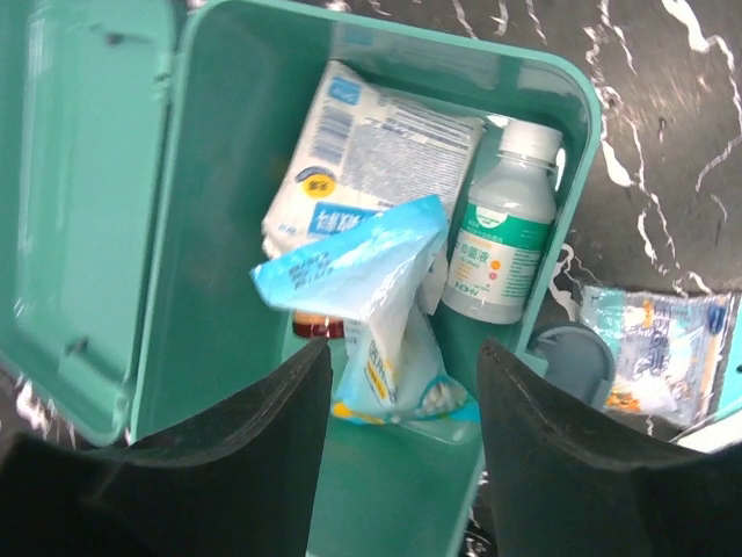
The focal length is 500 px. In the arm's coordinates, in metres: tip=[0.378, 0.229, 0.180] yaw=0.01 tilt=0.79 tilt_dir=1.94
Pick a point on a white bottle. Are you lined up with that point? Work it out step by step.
White bottle: at (504, 229)
Going straight down, the gripper lands at: (474, 290)
Gap right in the picture ~ 0.014 m
Gap up in the picture ~ 0.031 m
Picture right, in the arm's axes = (cos(yaw), sin(yaw)) = (cos(0.01), sin(0.01)) = (1.000, 0.010)
Picture up, in the arm's axes = (-sin(yaw), cos(yaw)) = (-0.010, 1.000)
Move = gap right * picture right + gap up * picture up = 0.014 * (1.000, 0.010) + 0.031 * (-0.010, 1.000) = (0.014, 0.031) m
Target = tip + move = (0.378, 0.229) + (0.014, 0.031) = (0.392, 0.260) m
Length of the move = sqrt(0.014**2 + 0.031**2) = 0.034 m
Lined up (within 0.02 m)? 0.034 >= 0.02, so no
